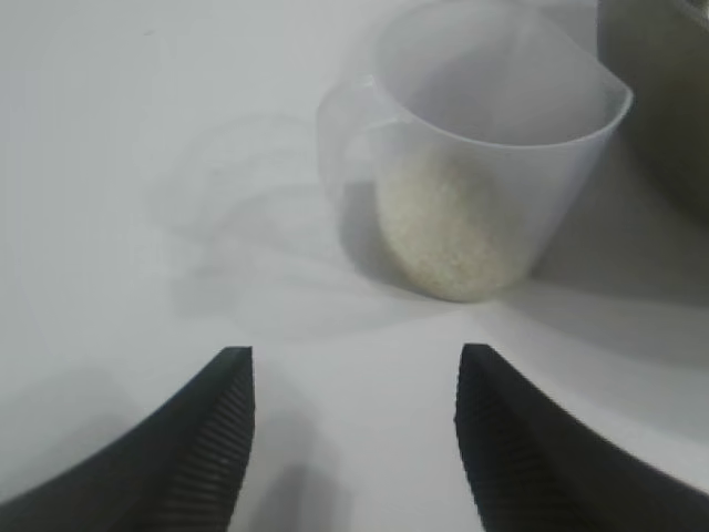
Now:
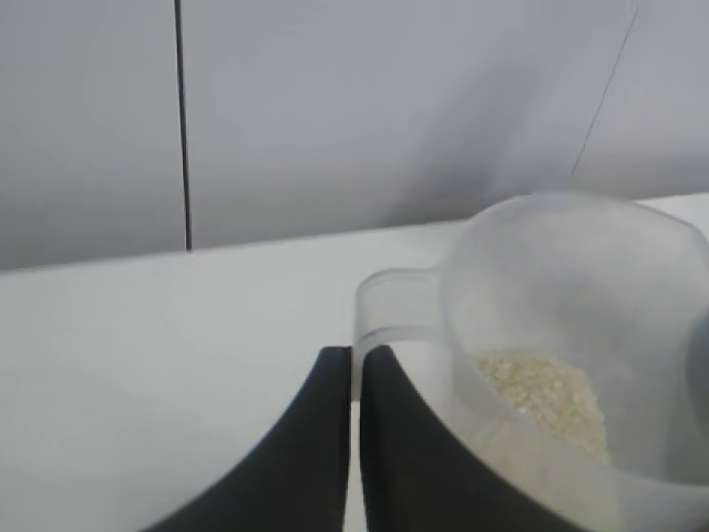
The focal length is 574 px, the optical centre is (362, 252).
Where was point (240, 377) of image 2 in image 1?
[193, 35]
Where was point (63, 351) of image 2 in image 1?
[21, 22]
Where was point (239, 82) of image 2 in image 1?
out of view
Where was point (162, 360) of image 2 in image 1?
[116, 25]
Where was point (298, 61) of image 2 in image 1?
out of view
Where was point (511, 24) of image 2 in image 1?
out of view
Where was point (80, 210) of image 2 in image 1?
out of view
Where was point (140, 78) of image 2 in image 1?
out of view
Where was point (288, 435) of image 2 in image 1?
on the gripper
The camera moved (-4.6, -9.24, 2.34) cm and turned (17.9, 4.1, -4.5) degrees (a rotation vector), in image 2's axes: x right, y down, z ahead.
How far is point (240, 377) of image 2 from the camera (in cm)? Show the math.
Same point in image 1: (193, 35)
Lens distortion: small
Without the rotation = (193, 35) rotated by (-17.9, -4.1, 4.5) degrees = (170, 208)
Disparity in y = 208 - 377 = -169 px
Pixels from centre = 208 - 252 = -44 px
Depth = (focal length × move down - pixels from centre × move ahead) / disparity = (574 × (-9.24) - (-44) × 2.34) / (-169) = (-5303.76 - (-102.96)) / (-169) = -5200.8 / (-169) = 30.8 cm
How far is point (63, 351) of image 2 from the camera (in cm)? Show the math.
Same point in image 1: (21, 22)
Lens distortion: small
Without the rotation = (21, 22) rotated by (-17.9, -4.1, 4.5) degrees = (5, 181)
Disparity in y = 181 - 351 = -170 px
Pixels from centre = 181 - 252 = -71 px
Depth = (focal length × move down - pixels from centre × move ahead) / disparity = (574 × (-9.24) - (-71) × 2.34) / (-170) = (-5303.76 - (-166.14)) / (-170) = -5137.62 / (-170) = 30.2 cm
